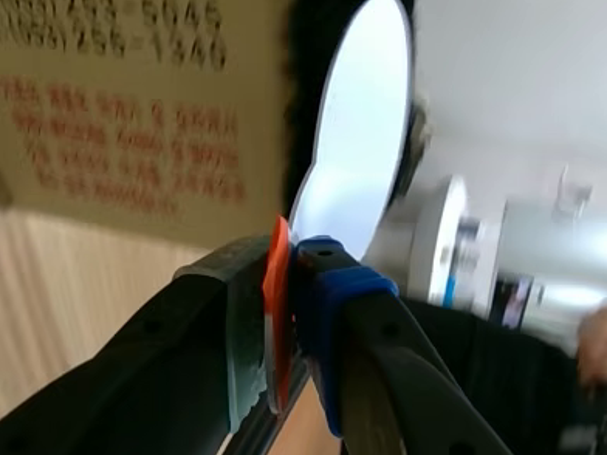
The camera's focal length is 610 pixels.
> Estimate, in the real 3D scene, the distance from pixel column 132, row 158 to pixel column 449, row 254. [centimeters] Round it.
About 222 centimeters.
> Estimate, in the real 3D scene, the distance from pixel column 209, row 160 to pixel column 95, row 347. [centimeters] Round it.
About 13 centimeters.
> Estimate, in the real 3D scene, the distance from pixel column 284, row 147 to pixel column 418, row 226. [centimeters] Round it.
About 208 centimeters.
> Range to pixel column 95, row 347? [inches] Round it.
Roughly 10 inches from the viewpoint.
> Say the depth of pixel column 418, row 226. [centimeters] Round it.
It's roughly 217 centimeters from the lens.
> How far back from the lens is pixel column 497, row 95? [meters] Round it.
It's about 1.98 meters away.
